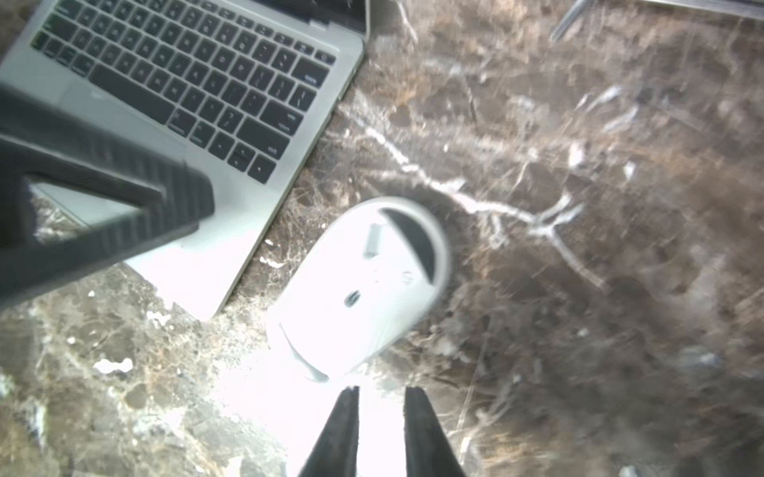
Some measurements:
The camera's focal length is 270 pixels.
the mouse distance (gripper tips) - 54 mm
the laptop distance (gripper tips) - 234 mm
